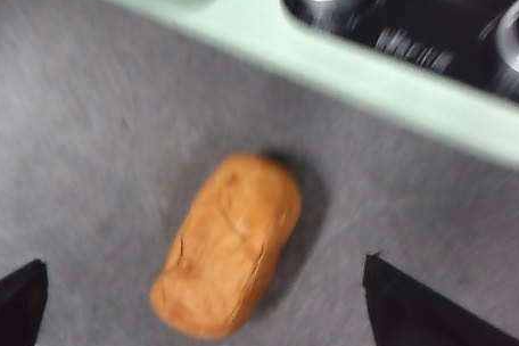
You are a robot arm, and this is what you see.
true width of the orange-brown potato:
4.9 centimeters
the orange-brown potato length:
8.9 centimeters
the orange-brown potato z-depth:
22.9 centimeters
